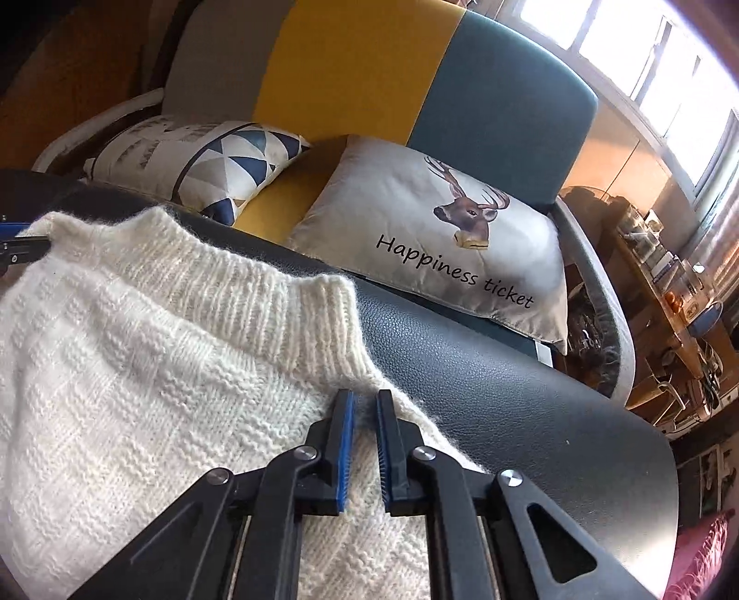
<question>How far into the scene is the spot at pixel (234, 504), counting from the camera (centimetres)?</question>
<answer>5.7 centimetres</answer>
<question>I want the one farther from the camera, the spot at pixel (127, 252) or the spot at pixel (137, 210).</question>
<answer>the spot at pixel (137, 210)</answer>
<question>Camera distance of the spot at pixel (276, 368) (centimetres)?</question>
<answer>12.5 centimetres</answer>
<question>When you look at this photo, can you tell me which of the two, the spot at pixel (361, 422) or the spot at pixel (330, 200), is positioned farther away from the camera that took it?</question>
<answer>the spot at pixel (330, 200)</answer>
<question>i need the depth for the spot at pixel (214, 213)
[centimetres]</question>
<answer>37.9 centimetres</answer>
<question>Give the 3D distance separating the spot at pixel (214, 213) and the spot at pixel (276, 368). [centimetres]</question>
<answer>37.4 centimetres</answer>
<question>How far does the spot at pixel (330, 200) sit from the spot at pixel (361, 422) (centimetres)?</question>
<answer>39.0 centimetres</answer>
